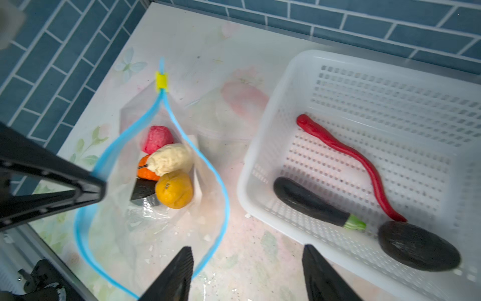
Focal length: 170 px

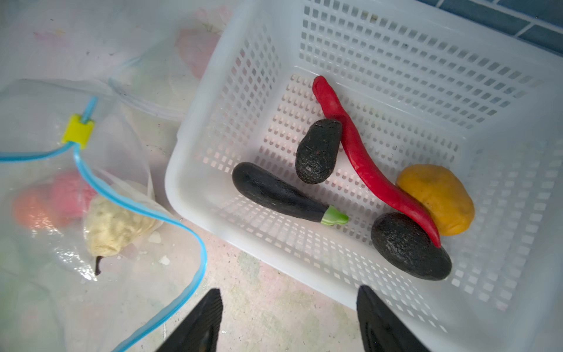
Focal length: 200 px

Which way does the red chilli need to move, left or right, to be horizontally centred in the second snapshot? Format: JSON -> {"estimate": "left"}
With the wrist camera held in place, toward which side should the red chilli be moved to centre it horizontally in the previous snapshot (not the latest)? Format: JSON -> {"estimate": "left"}
